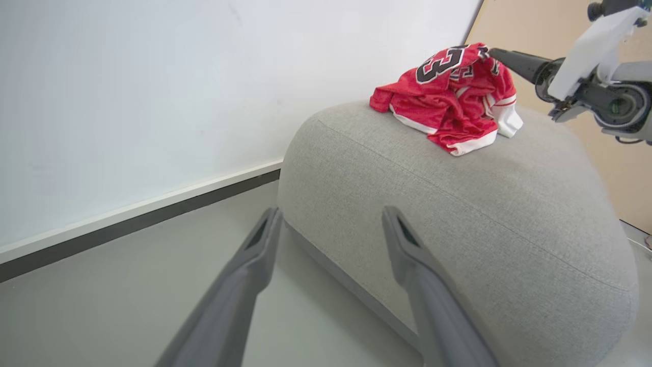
**Question:** How much is the width of the clothing located at (451, 97)?
**Answer:** 0.177m

**Question:** What's the z-distance of the clothing located at (451, 97) from the camera?
**Answer:** 0.375m

